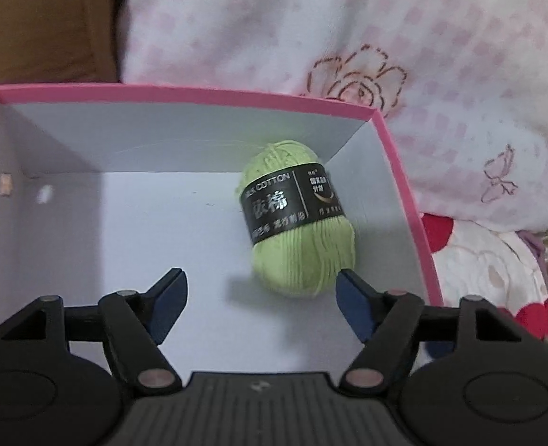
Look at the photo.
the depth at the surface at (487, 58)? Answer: 25.7 cm
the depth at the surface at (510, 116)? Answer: 30.8 cm
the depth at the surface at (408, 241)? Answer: 24.2 cm
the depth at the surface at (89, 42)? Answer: 20.8 cm
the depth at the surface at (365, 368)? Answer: 6.7 cm
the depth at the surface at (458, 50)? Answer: 25.2 cm
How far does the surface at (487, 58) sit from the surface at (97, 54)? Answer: 33.6 cm
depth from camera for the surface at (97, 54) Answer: 22.0 cm
